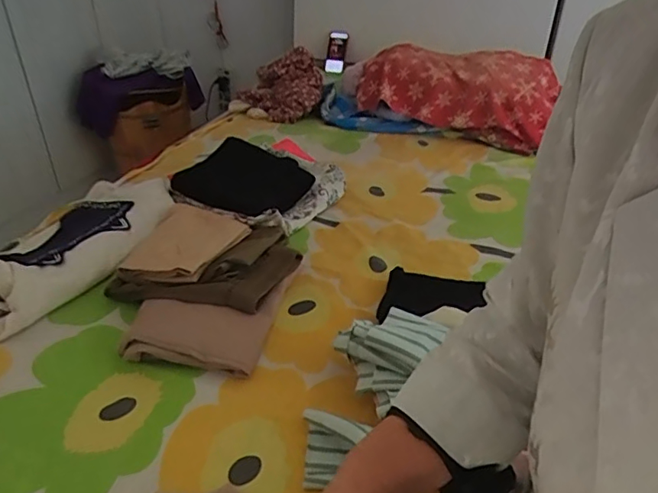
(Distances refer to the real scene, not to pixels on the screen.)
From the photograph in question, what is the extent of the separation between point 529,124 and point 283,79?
0.748m

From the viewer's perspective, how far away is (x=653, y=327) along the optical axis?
21.1 cm

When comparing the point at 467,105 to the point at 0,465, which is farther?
the point at 467,105

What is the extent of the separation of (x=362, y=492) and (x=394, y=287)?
1.885ft

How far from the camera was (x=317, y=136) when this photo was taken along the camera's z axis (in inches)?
60.70

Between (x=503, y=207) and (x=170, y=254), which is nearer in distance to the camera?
(x=170, y=254)

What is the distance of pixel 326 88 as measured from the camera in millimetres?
1733

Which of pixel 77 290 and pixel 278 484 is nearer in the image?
pixel 278 484

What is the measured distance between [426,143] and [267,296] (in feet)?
2.894

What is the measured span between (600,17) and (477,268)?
773 mm

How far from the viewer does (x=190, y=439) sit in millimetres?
646

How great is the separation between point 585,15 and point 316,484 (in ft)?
6.143

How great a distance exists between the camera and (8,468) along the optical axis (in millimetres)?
617

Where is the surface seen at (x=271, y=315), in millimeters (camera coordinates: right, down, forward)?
(-93, 113, 849)

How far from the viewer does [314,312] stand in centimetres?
87.9

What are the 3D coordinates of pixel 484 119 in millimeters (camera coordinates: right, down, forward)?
(441, -360, 1471)

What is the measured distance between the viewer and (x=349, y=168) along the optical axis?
4.317 ft

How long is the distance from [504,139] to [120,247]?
1.079 metres

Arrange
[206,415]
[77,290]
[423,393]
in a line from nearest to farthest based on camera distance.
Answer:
[423,393]
[206,415]
[77,290]

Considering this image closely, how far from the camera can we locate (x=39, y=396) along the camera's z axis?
0.711m

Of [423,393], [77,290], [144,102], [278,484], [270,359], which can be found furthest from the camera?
[144,102]

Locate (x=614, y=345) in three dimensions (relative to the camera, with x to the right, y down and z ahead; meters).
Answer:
(0.125, 0.043, 0.225)

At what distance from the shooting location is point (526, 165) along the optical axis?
1.391m
